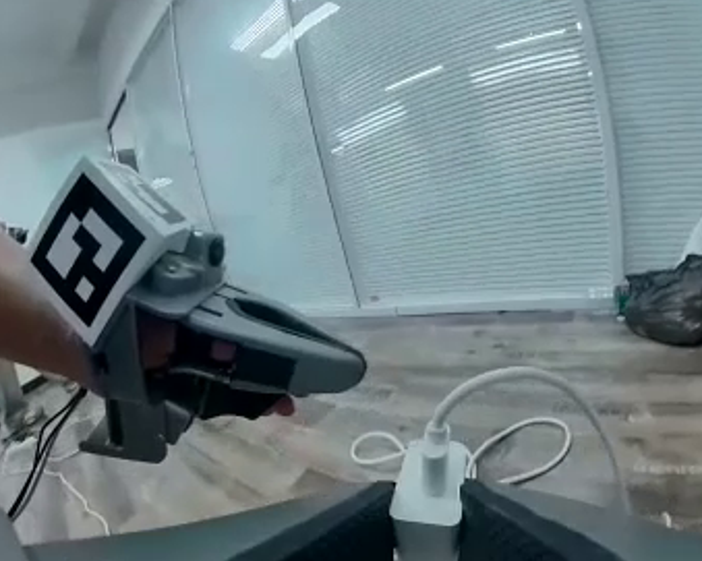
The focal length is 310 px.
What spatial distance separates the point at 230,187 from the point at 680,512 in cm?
228.9

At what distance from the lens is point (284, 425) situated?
0.76 meters

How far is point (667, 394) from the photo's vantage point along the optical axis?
1.227 ft

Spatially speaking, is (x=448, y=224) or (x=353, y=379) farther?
(x=448, y=224)

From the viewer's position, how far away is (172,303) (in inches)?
6.38

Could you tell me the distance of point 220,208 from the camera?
210.7cm

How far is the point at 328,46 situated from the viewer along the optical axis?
125.8 centimetres

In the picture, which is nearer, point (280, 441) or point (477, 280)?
point (280, 441)

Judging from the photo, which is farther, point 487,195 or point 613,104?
point 487,195

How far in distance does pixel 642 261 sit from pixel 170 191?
3084 mm

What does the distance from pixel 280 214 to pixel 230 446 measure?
1.25m

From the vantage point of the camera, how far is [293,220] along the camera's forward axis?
66.16 inches

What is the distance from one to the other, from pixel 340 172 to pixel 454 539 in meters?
1.44

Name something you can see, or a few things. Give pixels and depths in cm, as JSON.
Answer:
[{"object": "white charger", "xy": [431, 514], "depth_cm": 8.0}]

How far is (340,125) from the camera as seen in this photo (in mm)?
1329

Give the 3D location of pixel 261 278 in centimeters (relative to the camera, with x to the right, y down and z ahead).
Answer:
(-56.2, -1.8, 203.1)

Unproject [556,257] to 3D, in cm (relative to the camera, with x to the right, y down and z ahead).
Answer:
(67.6, -9.7, 90.8)

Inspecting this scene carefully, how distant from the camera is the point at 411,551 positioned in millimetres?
82
